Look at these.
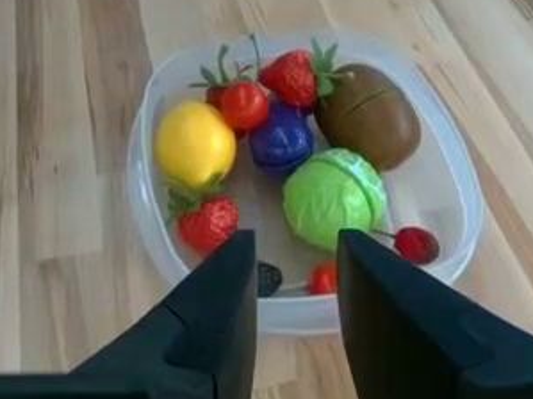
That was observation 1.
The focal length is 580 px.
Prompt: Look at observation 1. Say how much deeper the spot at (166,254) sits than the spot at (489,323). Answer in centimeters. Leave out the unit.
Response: 23.7

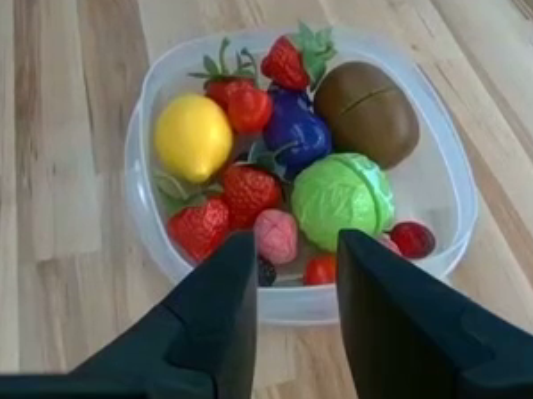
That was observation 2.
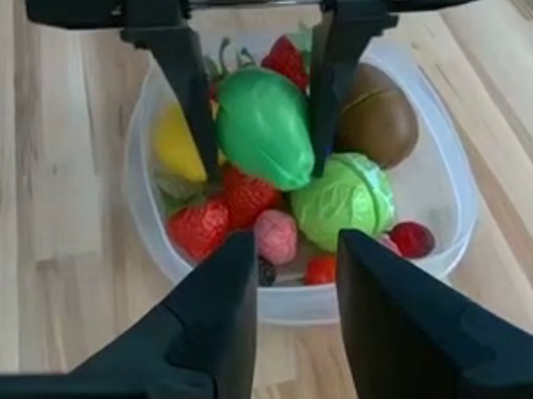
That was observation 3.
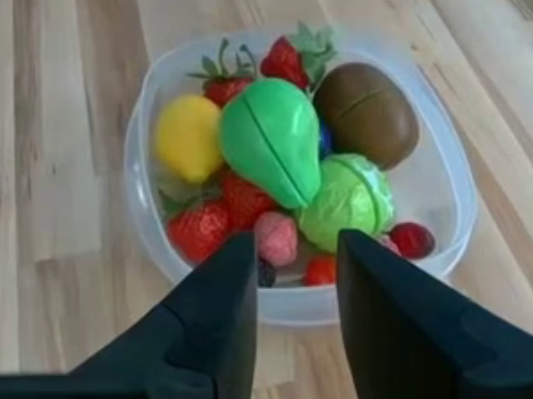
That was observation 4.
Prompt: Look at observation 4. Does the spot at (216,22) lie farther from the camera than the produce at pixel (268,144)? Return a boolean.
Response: True

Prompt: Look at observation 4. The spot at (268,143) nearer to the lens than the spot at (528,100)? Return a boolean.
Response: True

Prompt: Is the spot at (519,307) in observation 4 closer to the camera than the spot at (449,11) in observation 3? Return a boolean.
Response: True

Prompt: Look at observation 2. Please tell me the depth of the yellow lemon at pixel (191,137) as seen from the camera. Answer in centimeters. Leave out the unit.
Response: 30.1

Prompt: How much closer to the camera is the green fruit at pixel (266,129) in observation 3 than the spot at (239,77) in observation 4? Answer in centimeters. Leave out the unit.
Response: 7.7

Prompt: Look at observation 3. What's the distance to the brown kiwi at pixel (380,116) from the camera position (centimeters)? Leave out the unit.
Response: 30.8

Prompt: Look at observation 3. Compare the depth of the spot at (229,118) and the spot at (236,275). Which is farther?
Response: spot at (229,118)

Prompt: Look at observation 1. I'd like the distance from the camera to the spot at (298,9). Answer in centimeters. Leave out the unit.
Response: 43.0

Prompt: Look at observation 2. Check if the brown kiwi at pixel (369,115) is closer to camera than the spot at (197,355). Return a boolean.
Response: False

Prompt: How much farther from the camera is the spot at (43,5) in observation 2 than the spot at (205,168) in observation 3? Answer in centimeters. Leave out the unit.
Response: 10.9

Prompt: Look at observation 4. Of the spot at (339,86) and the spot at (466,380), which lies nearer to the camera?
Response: spot at (466,380)

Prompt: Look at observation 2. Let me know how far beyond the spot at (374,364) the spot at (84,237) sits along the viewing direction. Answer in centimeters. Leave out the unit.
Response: 22.5

